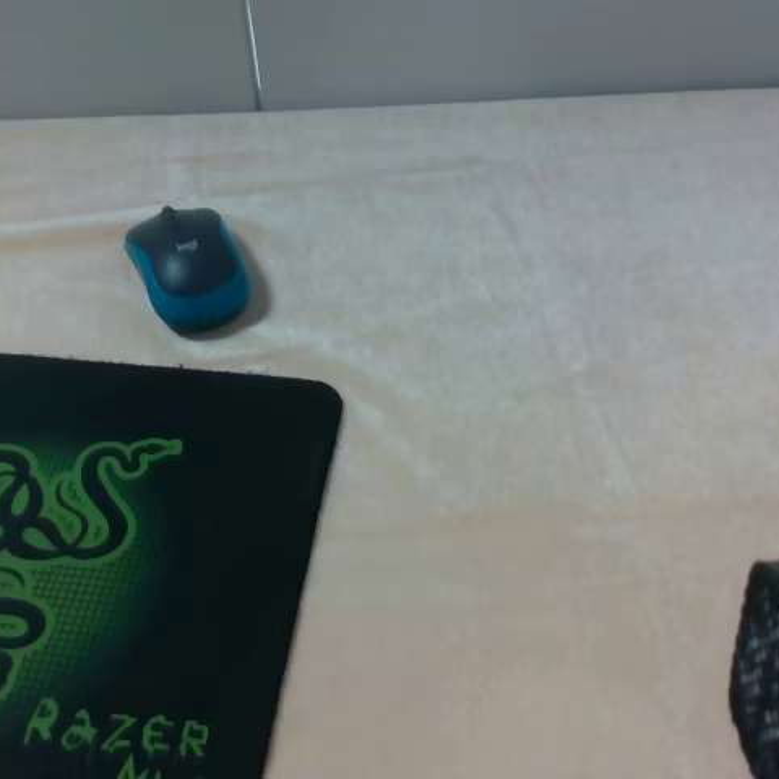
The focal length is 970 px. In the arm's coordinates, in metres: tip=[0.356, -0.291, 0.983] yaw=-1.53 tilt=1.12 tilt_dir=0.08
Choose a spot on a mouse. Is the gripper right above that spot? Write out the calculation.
Mouse: pixel (184, 252)
Spot straight below the gripper: below the picture
Gap right in the picture ≈ -0.092 m
Gap up in the picture ≈ 0.339 m
Picture right, in the arm's axes = (cos(yaw), sin(yaw)) = (cos(-1.53), sin(-1.53)) = (0.041, -0.999)
Picture up, in the arm's axes = (-sin(yaw), cos(yaw)) = (0.999, 0.041)
Move = gap right × picture right + gap up × picture up = -0.092 × (0.041, -0.999) + 0.339 × (0.999, 0.041) = (0.335, 0.106) m
Goal = tip + move = (0.356, -0.291) + (0.335, 0.106) = (0.691, -0.185) m
Distance to move = √(0.335² + 0.106²) = 0.351 m
Lined up (within 0.02 m)? 0.351 ≥ 0.02, so no
